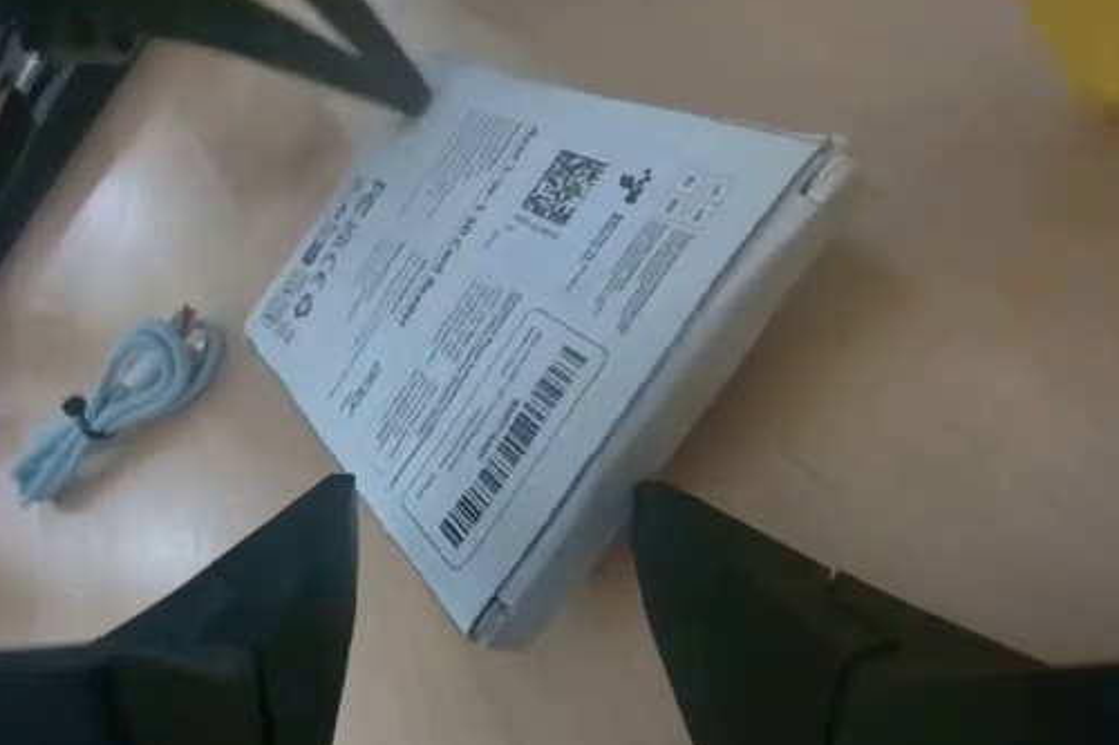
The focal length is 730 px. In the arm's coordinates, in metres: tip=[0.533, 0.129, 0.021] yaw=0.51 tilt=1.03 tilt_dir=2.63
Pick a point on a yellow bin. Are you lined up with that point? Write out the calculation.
Yellow bin: pixel (1108, 25)
Where the gripper would land if lowered vertically: (536, 521)
Error right in the image ~ 0.080 m
Error up in the image ~ 0.041 m
Image right, in the arm's axes = (cos(yaw), sin(yaw)) = (cos(0.51), sin(0.51)) = (0.873, 0.488)
Image up, in the arm's axes = (-sin(yaw), cos(yaw)) = (-0.488, 0.873)
Move = error right * image right + error up * image up = 0.080 * (0.873, 0.488) + 0.041 * (-0.488, 0.873) = (0.050, 0.075) m
Target = tip + move = (0.533, 0.129) + (0.050, 0.075) = (0.583, 0.204) m
Length of the move = sqrt(0.050**2 + 0.075**2) = 0.090 m
Lined up (within 0.02 m)? 0.090 >= 0.02, so no
